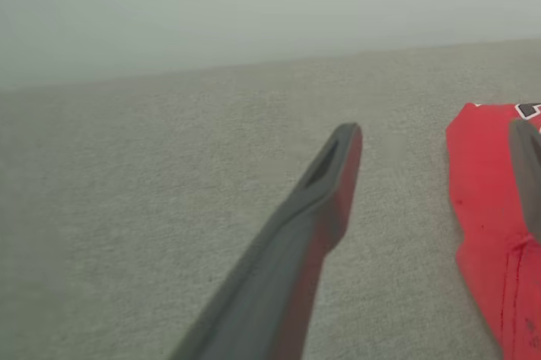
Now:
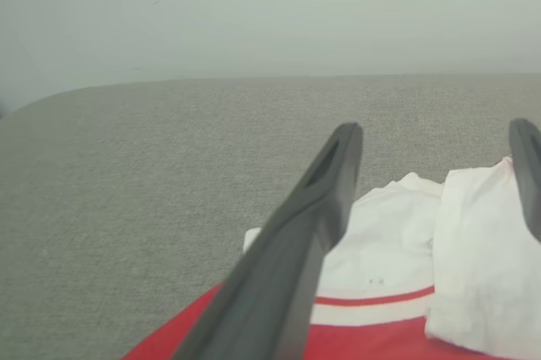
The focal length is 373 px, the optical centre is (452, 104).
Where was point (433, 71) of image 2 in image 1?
[332, 46]
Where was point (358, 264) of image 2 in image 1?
hidden
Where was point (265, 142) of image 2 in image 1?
[103, 176]
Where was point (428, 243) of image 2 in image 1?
hidden
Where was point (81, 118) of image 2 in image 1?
out of view
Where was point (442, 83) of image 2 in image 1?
[334, 69]
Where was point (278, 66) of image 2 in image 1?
[138, 57]
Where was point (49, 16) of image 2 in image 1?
out of view
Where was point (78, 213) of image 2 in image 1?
out of view
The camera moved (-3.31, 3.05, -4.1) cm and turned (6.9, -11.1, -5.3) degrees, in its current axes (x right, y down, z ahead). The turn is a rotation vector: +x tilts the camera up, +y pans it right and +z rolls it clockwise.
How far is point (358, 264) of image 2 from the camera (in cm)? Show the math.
Same point in image 1: hidden, so can't triangulate
Estimated depth ≈ 21.6 cm
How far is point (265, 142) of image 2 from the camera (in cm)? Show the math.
Same point in image 1: (103, 176)
Lens distortion: too large to triangulate
Estimated depth ≈ 33.8 cm
